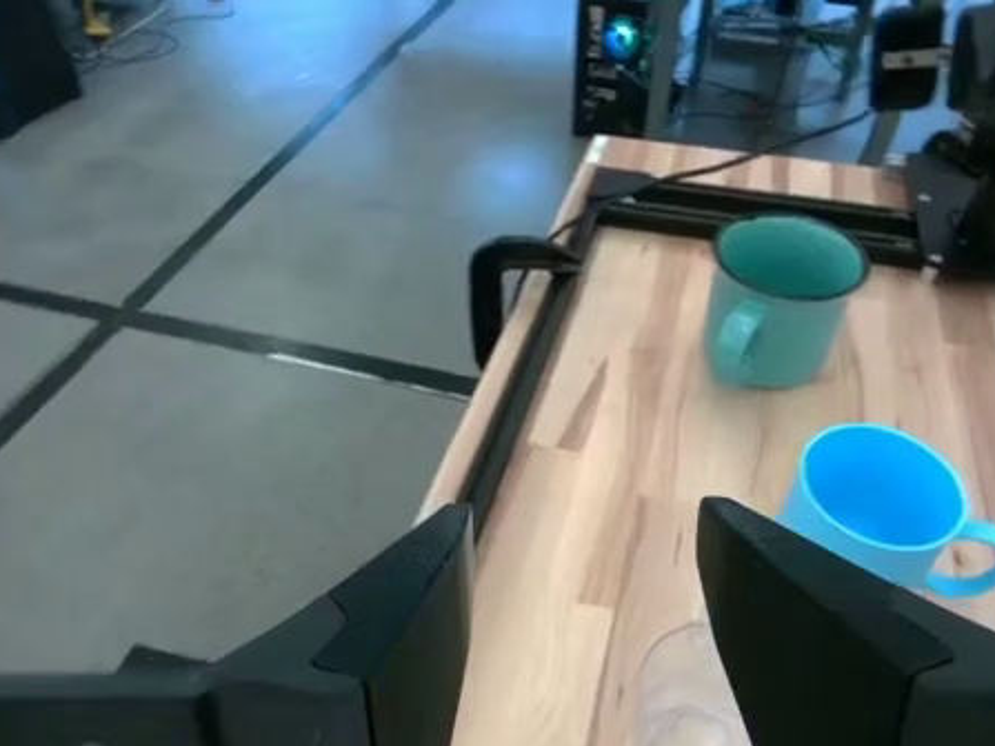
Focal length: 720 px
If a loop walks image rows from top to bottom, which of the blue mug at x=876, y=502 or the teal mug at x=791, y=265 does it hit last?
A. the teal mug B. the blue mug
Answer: B. the blue mug
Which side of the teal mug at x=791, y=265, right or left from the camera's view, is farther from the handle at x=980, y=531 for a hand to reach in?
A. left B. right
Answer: A. left
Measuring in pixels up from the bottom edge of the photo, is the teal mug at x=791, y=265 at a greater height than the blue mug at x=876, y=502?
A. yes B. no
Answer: A. yes
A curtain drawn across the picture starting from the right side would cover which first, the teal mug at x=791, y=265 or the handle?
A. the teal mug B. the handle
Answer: B. the handle
